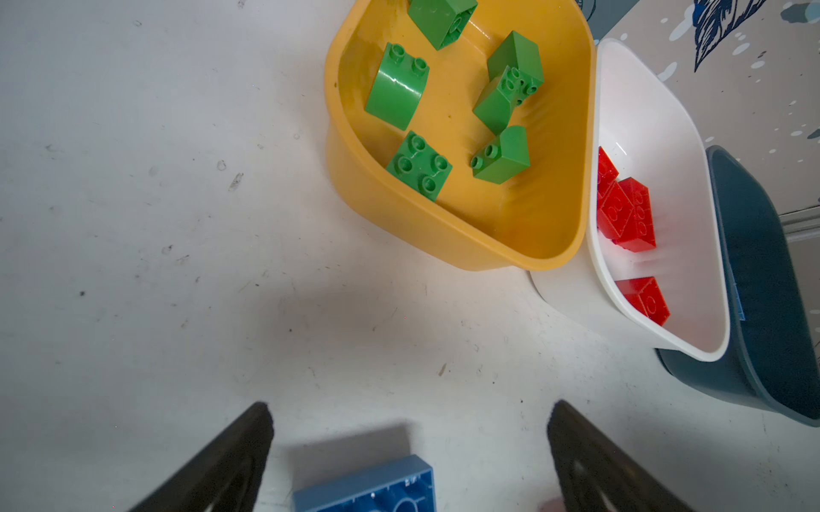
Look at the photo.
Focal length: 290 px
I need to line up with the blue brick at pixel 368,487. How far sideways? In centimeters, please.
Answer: 1.7 cm to the left
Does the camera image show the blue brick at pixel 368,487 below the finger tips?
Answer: yes
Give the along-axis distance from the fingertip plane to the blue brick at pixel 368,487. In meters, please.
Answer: 0.011 m
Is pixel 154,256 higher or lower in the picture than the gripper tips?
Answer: higher
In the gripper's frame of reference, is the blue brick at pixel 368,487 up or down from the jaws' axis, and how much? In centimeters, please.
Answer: 6.2 cm down
